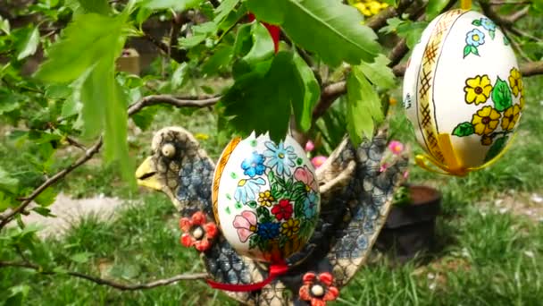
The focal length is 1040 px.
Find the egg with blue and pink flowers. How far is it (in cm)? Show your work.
Pixel: (265, 197)
Endpoints: (254, 133), (276, 262)
Size in the image = √((276 - 254)² + (262 - 133)²) = 131 px
Actual size ≈ 5.4 cm
Distance = focal length · actual size / size in the image = 1040 · 5.4 / 131 = 42.9 cm
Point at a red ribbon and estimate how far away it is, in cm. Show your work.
Pixel: (252, 286)
Endpoints: (212, 287), (288, 270)
Size in the image = √((288 - 212)² + (287 - 270)²) = 78 px
Actual size ≈ 3.5 cm
Distance = focal length · actual size / size in the image = 1040 · 3.5 / 78 = 46.7 cm
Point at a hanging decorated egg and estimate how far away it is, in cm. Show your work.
Pixel: (463, 92)
Endpoints: (463, 10), (463, 174)
Size in the image = 174 - 10 = 164 px
Actual size ≈ 6.2 cm
Distance = focal length · actual size / size in the image = 1040 · 6.2 / 164 = 39.3 cm
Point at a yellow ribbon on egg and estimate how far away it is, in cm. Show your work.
Pixel: (453, 158)
Endpoints: (415, 162), (510, 147)
Size in the image = √((510 - 415)² + (162 - 147)²) = 96 px
Actual size ≈ 3.7 cm
Distance = focal length · actual size / size in the image = 1040 · 3.7 / 96 = 40.1 cm
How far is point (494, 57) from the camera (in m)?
0.39
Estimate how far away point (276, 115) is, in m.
0.30
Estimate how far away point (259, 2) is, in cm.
26.1
